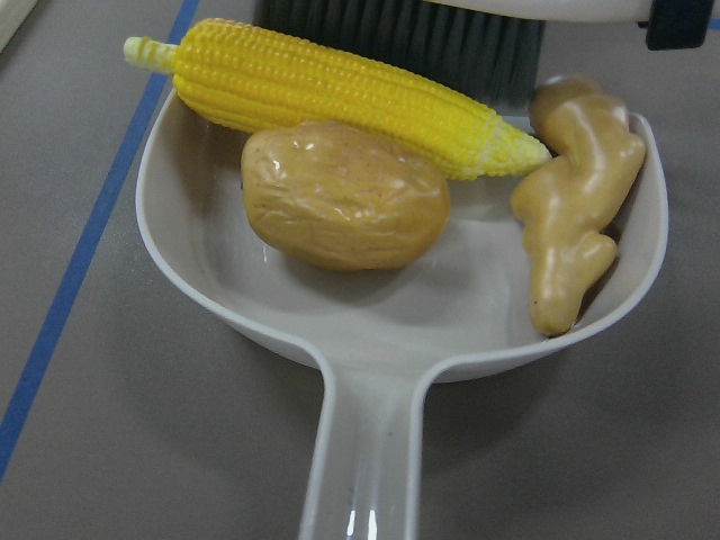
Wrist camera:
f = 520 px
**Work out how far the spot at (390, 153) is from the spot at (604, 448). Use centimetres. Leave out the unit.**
15.0

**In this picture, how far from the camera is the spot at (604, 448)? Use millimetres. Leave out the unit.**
215

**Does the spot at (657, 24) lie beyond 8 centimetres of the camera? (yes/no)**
Yes

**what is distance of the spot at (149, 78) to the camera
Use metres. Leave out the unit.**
0.304

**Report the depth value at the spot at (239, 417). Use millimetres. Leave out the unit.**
222

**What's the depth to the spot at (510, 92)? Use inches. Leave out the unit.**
10.1

